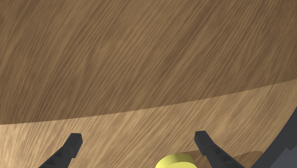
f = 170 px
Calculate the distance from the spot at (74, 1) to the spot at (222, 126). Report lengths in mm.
Best guess: 237 mm.
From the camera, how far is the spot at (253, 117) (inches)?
8.4 in from the camera.
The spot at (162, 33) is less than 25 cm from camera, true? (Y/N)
Y
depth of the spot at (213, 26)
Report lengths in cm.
17.5 cm or so.
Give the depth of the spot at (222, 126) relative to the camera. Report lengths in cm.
The camera is 21.0 cm from the spot at (222, 126).
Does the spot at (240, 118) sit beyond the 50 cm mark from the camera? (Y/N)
N
